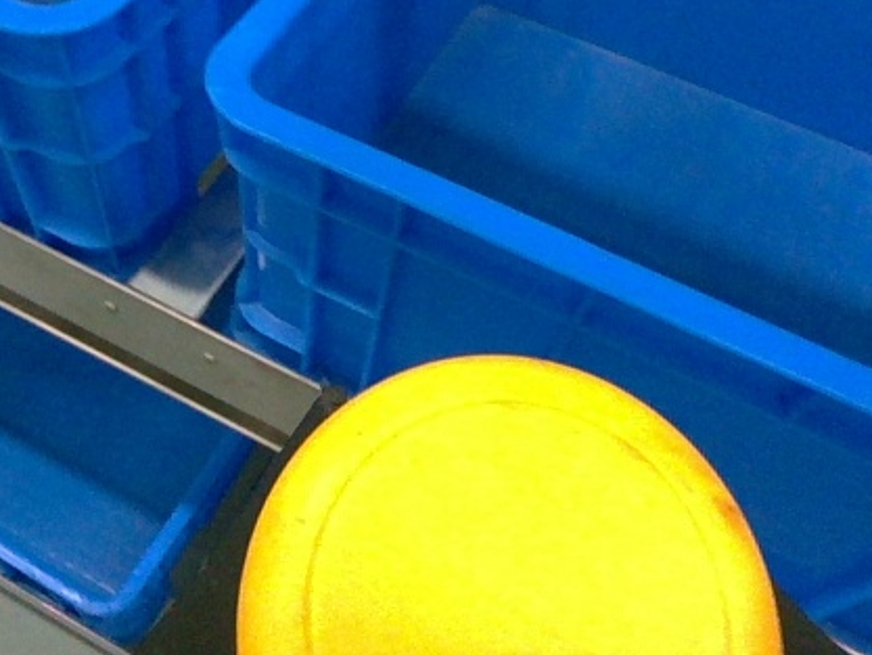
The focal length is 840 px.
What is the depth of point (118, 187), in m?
0.376
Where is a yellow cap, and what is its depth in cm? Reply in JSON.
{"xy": [511, 543], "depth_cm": 6.2}
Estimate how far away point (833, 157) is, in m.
0.527
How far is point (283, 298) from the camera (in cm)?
36.0
